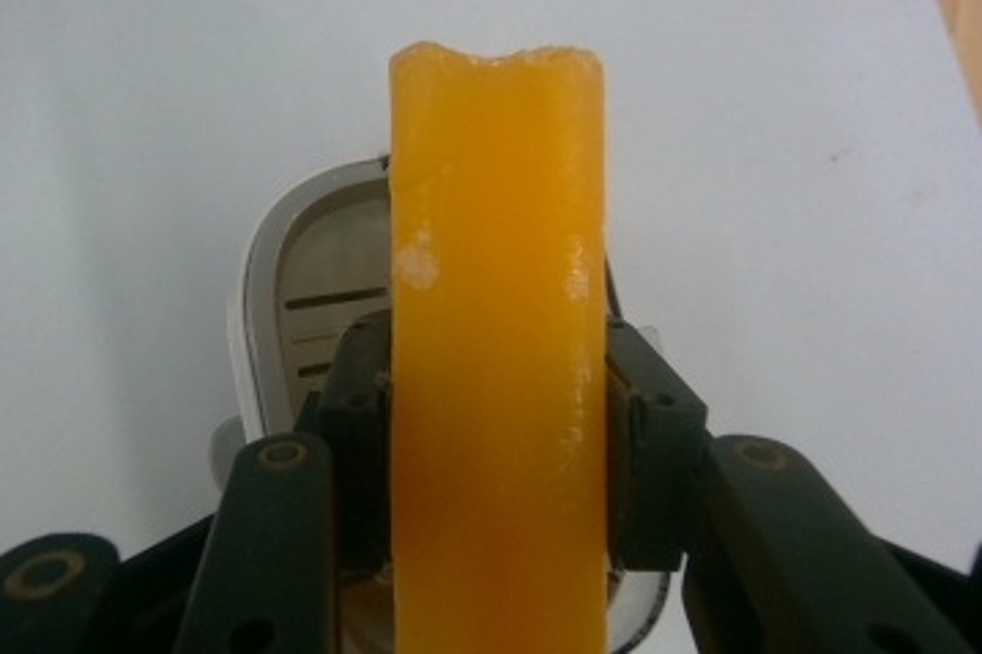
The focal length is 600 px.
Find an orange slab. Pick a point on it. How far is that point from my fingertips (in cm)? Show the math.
Where the fingertips would meet: pixel (481, 359), depth ~ 11.2 cm
Orange slab: pixel (499, 357), depth ~ 7.7 cm
Ahead = object depth - fingertip depth = 7.7 - 11.2 = -3.5 cm
Right of the fingertips ~ 0.0 cm
Down from the fingertips ~ -0.2 cm
Distance = sqrt(ahead**2 + right**2 + down**2) = sqrt((-3.5)**2 + 0.0**2 + (-0.2)**2) = 3.5 cm
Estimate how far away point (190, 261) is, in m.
0.184
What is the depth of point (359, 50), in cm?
19.3
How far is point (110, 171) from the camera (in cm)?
18.5
